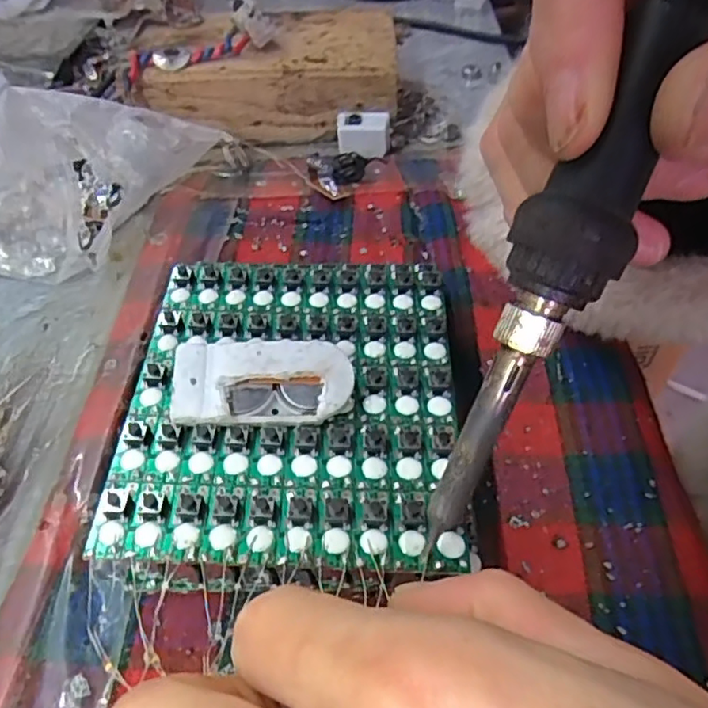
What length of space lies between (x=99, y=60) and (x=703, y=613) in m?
0.444

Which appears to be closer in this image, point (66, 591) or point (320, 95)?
point (66, 591)

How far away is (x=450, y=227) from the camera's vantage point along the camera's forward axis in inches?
11.25

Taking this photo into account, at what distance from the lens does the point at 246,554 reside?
0.147m

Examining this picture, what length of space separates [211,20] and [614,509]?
1.108 feet

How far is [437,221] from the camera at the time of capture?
0.947 feet

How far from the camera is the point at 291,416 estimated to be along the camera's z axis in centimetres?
17.1

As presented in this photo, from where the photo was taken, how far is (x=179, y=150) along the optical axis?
0.267 m

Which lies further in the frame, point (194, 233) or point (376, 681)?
point (194, 233)

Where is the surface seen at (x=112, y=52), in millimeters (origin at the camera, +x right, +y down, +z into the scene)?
(-163, -202, 421)

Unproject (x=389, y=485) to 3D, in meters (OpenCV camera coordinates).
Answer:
(0.009, 0.035, 0.161)

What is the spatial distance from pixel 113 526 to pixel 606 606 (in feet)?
0.439

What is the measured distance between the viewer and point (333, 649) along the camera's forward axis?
85 mm

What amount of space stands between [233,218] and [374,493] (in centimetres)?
17.7

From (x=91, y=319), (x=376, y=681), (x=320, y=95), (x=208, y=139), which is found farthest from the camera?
(x=320, y=95)

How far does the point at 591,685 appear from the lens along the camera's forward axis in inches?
2.83

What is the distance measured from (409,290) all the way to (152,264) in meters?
0.121

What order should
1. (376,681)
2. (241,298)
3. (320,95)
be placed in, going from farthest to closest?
(320,95), (241,298), (376,681)

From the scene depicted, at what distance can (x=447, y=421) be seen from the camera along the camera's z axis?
176mm

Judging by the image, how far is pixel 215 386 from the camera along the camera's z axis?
0.560ft

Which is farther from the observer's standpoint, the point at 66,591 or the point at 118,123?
the point at 118,123

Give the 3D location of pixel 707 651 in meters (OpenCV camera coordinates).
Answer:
(0.093, 0.078, 0.159)
